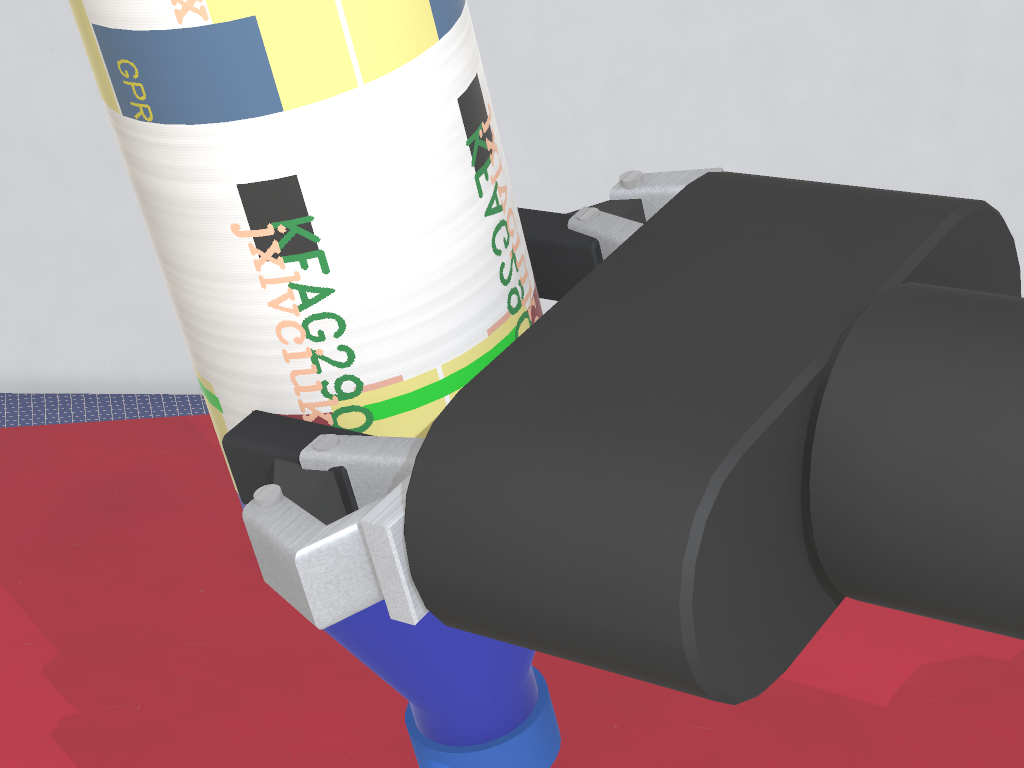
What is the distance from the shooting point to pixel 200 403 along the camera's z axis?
329.4 centimetres

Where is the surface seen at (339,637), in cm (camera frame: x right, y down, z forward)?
(-3.3, 4.8, 41.5)

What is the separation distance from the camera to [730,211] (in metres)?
0.374

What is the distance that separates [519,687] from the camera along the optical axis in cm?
43.9

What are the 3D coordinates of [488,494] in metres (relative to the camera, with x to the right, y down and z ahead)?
(-0.004, 0.016, 0.328)

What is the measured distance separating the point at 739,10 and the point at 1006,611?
289.4 cm

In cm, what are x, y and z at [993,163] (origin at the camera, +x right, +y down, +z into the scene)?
(70.1, -32.1, 320.7)

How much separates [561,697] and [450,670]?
29.2 centimetres

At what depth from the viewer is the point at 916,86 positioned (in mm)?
3173

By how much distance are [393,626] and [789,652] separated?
94 millimetres

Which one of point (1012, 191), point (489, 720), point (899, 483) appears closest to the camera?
point (899, 483)

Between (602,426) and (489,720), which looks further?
(489,720)

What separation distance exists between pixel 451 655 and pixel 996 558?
0.134 m

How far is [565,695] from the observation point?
0.706 metres

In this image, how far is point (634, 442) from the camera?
0.320 metres

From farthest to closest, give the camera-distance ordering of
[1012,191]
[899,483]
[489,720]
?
[1012,191] > [489,720] > [899,483]

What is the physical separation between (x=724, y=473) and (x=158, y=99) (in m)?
0.112

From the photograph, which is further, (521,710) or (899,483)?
(521,710)

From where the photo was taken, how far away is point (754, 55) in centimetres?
316.1

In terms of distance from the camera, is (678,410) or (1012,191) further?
(1012,191)

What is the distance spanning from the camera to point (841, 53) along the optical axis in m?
3.159

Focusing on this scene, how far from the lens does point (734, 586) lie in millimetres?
317

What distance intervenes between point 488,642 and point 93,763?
284 millimetres
